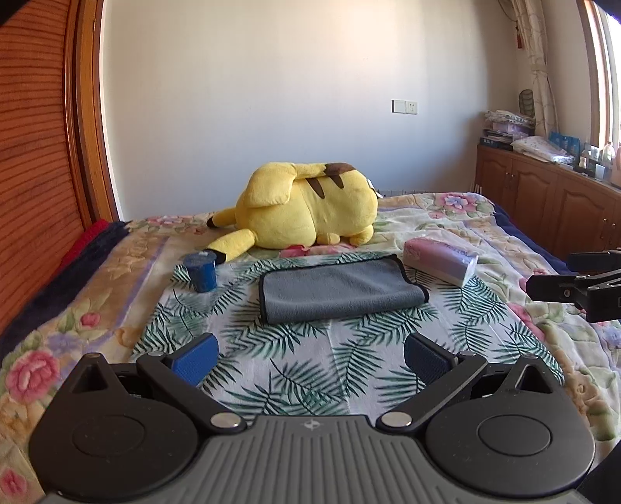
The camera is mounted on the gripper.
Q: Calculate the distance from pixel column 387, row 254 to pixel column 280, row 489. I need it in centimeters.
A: 65.1 centimeters
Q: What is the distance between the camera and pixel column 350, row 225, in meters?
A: 0.746 meters
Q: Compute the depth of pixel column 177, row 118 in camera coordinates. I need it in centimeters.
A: 139.9 centimeters
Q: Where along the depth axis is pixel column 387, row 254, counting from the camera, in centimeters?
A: 66.1 centimeters
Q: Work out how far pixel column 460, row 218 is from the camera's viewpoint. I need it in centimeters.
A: 91.2 centimeters
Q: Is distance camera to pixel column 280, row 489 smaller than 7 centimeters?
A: yes
